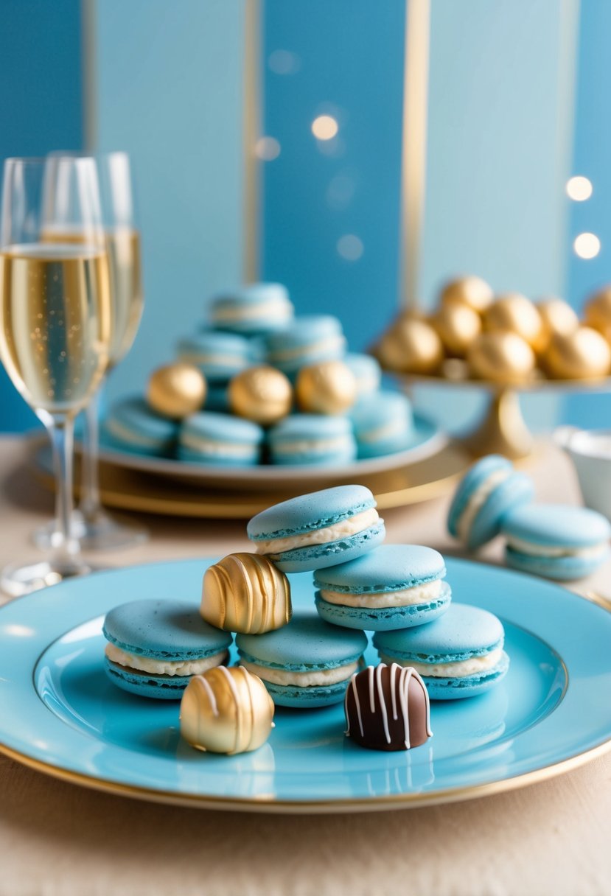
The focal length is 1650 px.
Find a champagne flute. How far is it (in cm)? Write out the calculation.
Location: (120, 340)
Edges: (99, 550), (104, 154)
Size in pixels = sqrt((104 - 99)^2 + (550 - 154)^2) = 396 px
Real size: about 20.4 cm
Depth = focal length * real size / size in pixels = 1650 * 20.4 / 396 = 85.0 cm
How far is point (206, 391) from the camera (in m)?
0.987
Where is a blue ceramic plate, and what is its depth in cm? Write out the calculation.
Location: (281, 473)
Edges: (49, 468), (444, 443)
Size in pixels = sqrt((444 - 49)^2 + (468 - 443)^2) = 396 px
Real size: about 21.1 cm
Depth = focal length * real size / size in pixels = 1650 * 21.1 / 396 = 87.9 cm
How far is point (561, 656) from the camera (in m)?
0.639
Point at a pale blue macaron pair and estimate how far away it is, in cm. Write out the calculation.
Location: (318, 529)
Edges: (253, 541), (382, 519)
Size in pixels = sqrt((382 - 253)^2 + (541 - 519)^2) = 131 px
Real size: about 4.8 cm
Depth = focal length * real size / size in pixels = 1650 * 4.8 / 131 = 60.5 cm
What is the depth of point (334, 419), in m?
0.925
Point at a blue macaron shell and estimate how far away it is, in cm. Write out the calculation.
Location: (385, 613)
Edges: (321, 617), (447, 608)
Size in pixels = sqrt((447 - 321)^2 + (617 - 608)^2) = 126 px
Real size: about 4.6 cm
Depth = focal length * real size / size in pixels = 1650 * 4.6 / 126 = 60.2 cm
